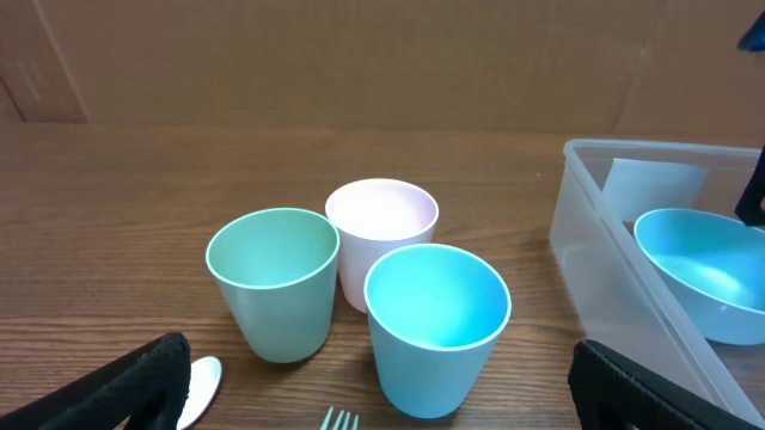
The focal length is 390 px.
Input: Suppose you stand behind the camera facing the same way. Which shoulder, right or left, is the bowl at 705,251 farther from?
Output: left
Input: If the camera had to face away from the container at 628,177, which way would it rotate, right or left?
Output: left
